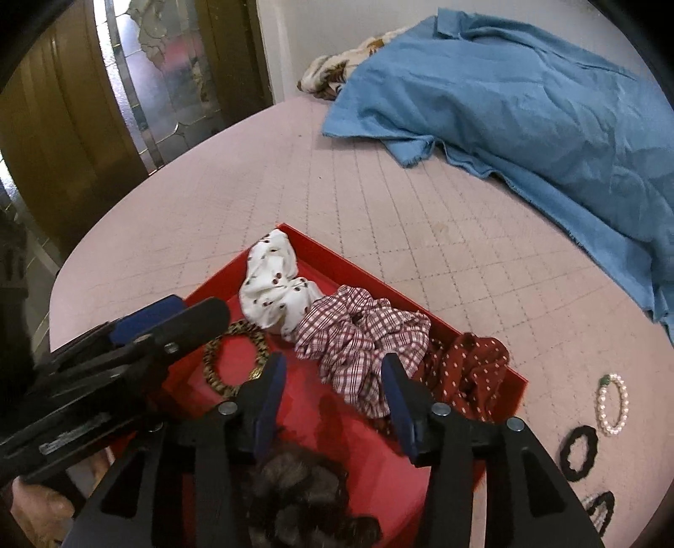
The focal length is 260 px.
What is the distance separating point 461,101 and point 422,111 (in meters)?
0.07

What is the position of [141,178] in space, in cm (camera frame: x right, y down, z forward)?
(-64.7, -38.0, 63.7)

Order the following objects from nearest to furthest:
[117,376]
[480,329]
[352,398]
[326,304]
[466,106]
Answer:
1. [117,376]
2. [352,398]
3. [326,304]
4. [480,329]
5. [466,106]

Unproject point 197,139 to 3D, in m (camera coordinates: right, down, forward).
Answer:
(-0.496, -0.553, 0.734)

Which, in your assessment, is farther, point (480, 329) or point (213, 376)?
point (480, 329)

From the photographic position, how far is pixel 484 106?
261 mm

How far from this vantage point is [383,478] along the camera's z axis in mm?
132

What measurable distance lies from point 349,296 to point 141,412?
0.14 meters

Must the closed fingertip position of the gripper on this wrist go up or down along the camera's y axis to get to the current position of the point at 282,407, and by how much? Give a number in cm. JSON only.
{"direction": "down", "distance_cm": 4.4}

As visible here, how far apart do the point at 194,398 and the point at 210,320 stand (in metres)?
0.10

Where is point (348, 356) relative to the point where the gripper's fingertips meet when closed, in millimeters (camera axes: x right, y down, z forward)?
(8, 1, 14)

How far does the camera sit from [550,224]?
10.40 inches

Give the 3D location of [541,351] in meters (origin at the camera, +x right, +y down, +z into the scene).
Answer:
(0.189, 0.055, 0.172)

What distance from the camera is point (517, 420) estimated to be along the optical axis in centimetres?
6.5

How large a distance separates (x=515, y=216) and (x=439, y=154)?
16.8 centimetres

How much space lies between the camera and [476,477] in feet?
0.34

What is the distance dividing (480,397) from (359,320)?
90 mm

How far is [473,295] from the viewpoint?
211mm

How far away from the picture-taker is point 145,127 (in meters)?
0.55

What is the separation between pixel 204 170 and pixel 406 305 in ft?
1.33

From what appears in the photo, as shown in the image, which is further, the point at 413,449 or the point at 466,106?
the point at 466,106

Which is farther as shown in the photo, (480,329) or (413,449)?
(480,329)

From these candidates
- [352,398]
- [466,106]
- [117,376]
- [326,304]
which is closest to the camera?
[117,376]

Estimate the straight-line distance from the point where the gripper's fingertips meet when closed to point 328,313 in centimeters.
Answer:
3.6

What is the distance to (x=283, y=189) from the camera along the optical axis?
0.31 meters

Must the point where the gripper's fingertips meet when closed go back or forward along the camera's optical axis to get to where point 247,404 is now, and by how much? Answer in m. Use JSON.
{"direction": "back", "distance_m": 0.049}

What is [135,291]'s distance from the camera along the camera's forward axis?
22.9cm
